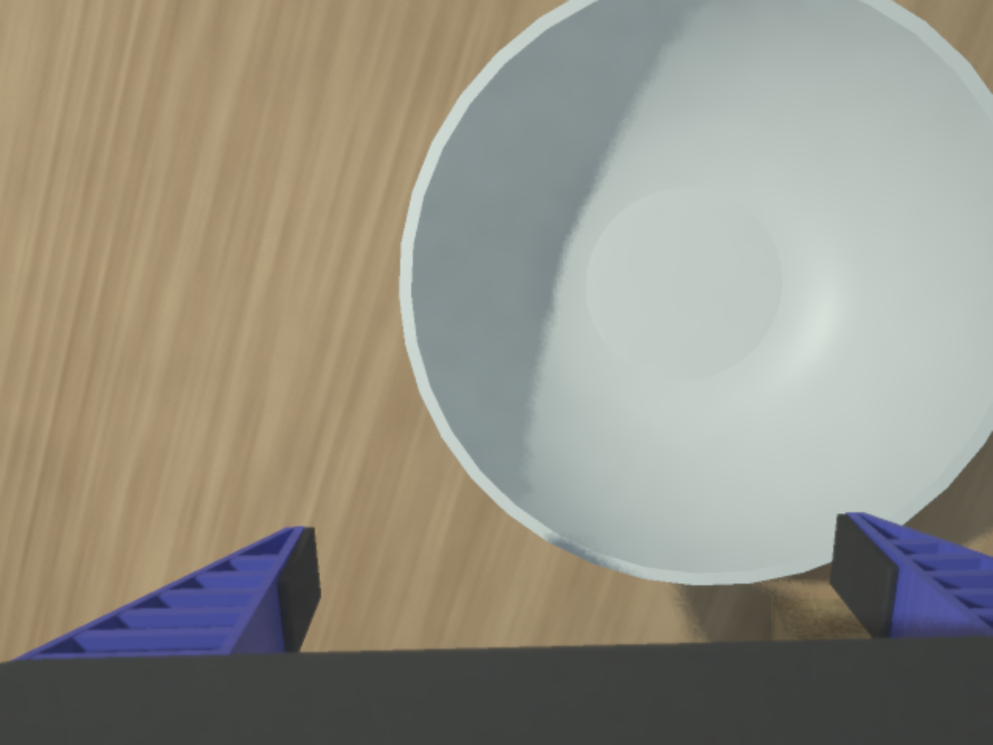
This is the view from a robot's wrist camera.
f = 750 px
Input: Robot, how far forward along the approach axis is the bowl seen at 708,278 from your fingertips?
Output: I'd say 9.7 cm.
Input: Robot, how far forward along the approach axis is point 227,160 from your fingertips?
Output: I'd say 13.2 cm.
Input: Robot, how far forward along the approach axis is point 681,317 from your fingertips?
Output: I'd say 9.7 cm.
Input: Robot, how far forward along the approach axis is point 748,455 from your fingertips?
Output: I'd say 7.6 cm.
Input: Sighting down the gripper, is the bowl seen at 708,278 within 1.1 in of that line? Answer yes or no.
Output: No.
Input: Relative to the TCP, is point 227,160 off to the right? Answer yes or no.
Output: No.
